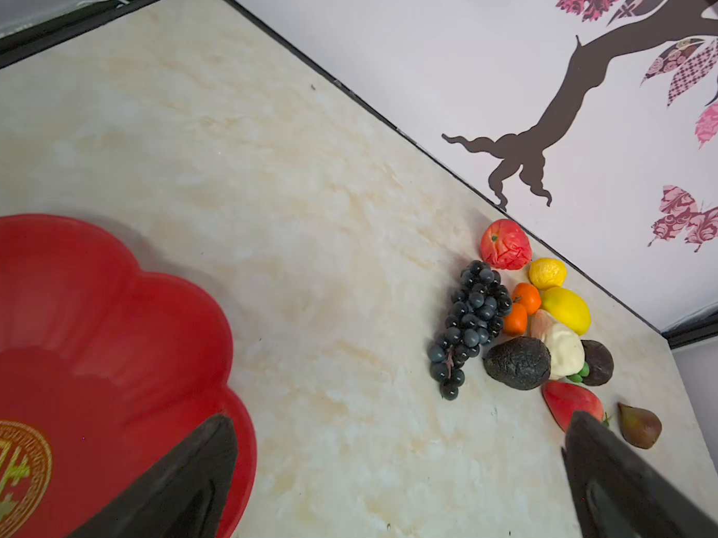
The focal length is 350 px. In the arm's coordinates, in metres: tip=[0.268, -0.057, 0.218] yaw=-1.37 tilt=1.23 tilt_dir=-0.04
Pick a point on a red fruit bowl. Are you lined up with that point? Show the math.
Red fruit bowl: pixel (71, 312)
Going straight down, the gripper lands at: (225, 498)
Gap right in the image: about -0.123 m
Gap up in the image: about 0.087 m
Image right, in the arm's axes = (cos(yaw), sin(yaw)) = (cos(-1.37), sin(-1.37)) = (0.199, -0.980)
Image up, in the arm's axes = (-sin(yaw), cos(yaw)) = (0.980, 0.199)
Move = gap right * image right + gap up * image up = -0.123 * (0.199, -0.980) + 0.087 * (0.980, 0.199) = (0.061, 0.138) m
Goal = tip + move = (0.268, -0.057) + (0.061, 0.138) = (0.329, 0.081) m
Length of the move = sqrt(0.061^2 + 0.138^2) = 0.151 m
Lined up (within 0.02 m)? 0.151 >= 0.02, so no
